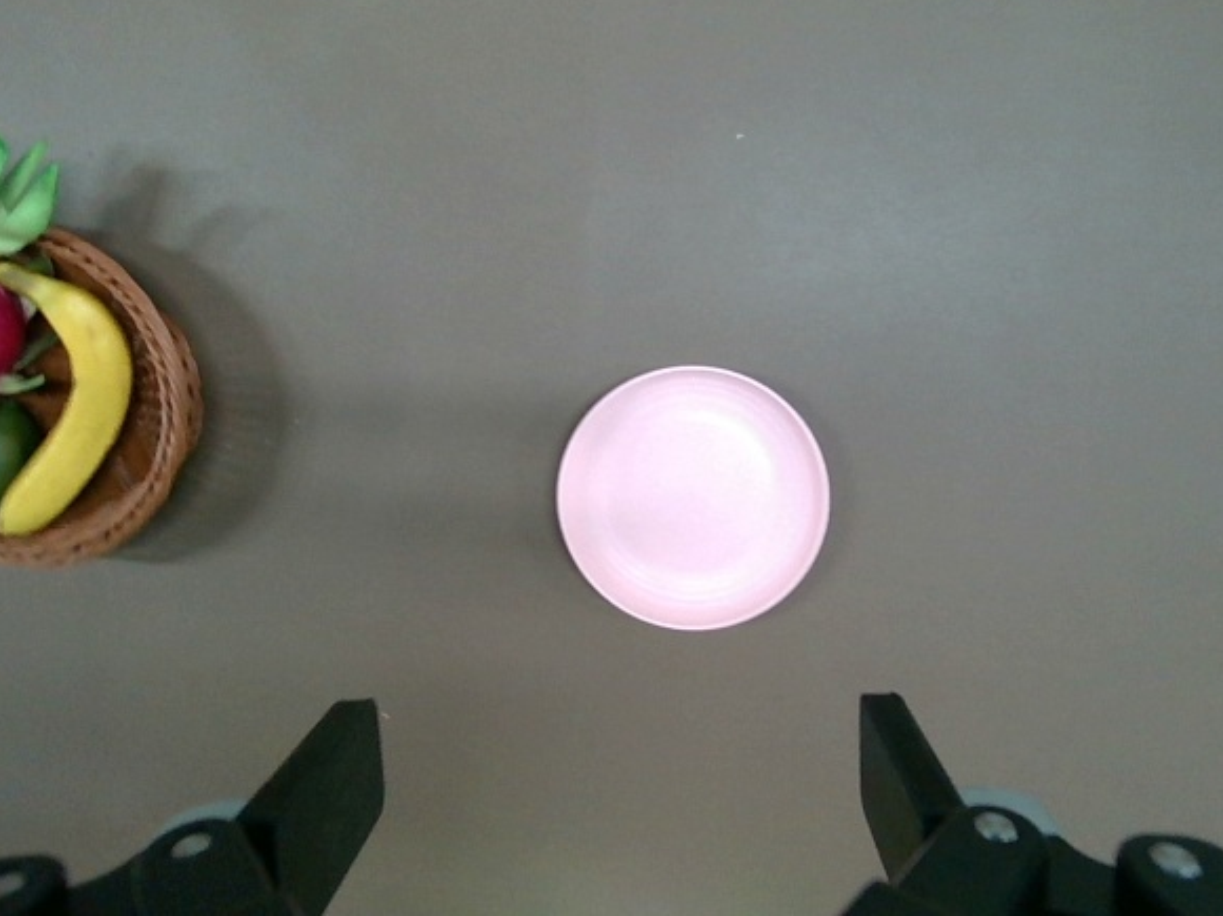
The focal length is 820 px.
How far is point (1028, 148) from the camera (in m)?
0.57
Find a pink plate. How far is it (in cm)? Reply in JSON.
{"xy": [691, 479], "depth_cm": 60.4}
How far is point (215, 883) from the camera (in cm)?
9.5
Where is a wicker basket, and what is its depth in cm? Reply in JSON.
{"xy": [129, 489], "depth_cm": 60.0}
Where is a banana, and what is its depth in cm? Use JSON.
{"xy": [83, 436], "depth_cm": 57.1}
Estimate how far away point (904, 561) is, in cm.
61.1
